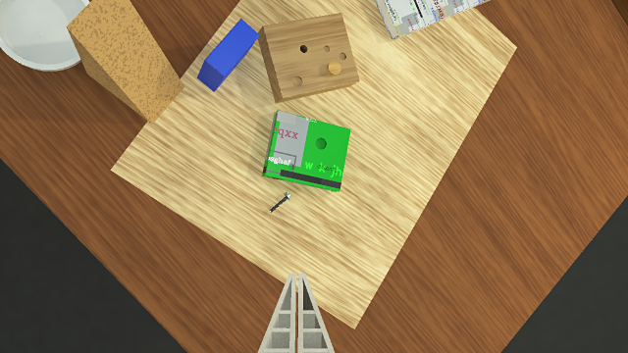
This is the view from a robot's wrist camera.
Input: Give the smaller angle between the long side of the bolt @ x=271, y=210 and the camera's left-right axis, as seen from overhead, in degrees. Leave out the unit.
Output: 40
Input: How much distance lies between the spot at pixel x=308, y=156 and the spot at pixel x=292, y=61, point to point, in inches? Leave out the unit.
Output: 4
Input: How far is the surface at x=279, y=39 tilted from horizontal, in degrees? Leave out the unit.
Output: 0
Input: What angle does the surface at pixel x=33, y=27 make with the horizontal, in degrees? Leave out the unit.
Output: 0
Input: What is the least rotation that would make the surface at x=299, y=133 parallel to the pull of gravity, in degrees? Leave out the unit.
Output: 90
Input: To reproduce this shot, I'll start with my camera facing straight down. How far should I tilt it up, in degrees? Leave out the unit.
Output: 19
